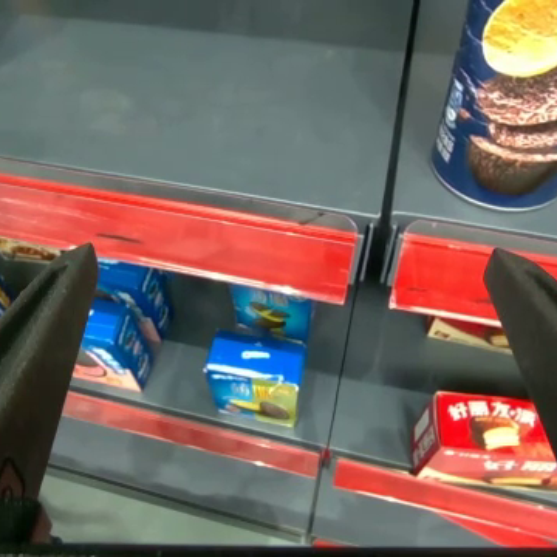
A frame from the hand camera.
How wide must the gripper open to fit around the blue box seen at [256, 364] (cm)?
Approx. 9.9 cm
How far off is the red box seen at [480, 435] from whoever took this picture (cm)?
Approx. 48.4 cm
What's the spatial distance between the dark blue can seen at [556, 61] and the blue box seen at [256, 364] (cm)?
Approx. 38.0 cm
